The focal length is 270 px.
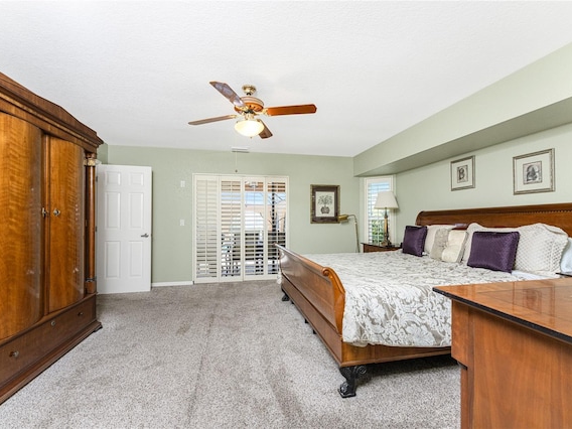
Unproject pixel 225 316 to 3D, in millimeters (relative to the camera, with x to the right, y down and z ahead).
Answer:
(-743, 1251, 3272)

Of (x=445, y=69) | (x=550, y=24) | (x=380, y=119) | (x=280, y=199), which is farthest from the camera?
(x=280, y=199)

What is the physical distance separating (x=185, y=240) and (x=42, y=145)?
9.45 feet

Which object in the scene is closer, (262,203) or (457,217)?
(457,217)

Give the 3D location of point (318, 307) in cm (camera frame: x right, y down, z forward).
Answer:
(29, 81, 233)

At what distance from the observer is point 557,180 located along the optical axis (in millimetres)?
2569

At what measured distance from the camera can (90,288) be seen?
2.91 metres

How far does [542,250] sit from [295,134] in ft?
10.3

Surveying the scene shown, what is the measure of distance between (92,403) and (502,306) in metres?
2.37

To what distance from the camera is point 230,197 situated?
509 centimetres

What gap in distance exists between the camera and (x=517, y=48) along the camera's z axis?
2.01m

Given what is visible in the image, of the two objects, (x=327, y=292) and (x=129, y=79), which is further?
(x=129, y=79)

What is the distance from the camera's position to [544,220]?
2.58 meters

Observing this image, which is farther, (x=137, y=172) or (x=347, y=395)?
(x=137, y=172)

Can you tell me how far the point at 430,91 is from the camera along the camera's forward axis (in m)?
2.67

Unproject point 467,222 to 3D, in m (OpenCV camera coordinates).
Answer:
(2.30, 0.10, 3.37)

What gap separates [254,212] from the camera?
519cm

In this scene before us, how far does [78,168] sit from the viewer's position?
8.67ft

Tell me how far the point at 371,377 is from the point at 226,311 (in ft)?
6.56

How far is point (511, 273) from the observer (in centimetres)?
238

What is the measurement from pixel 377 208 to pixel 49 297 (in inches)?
181

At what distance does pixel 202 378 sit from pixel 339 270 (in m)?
1.47

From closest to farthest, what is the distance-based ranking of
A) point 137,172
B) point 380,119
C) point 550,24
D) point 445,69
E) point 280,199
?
1. point 550,24
2. point 445,69
3. point 380,119
4. point 137,172
5. point 280,199
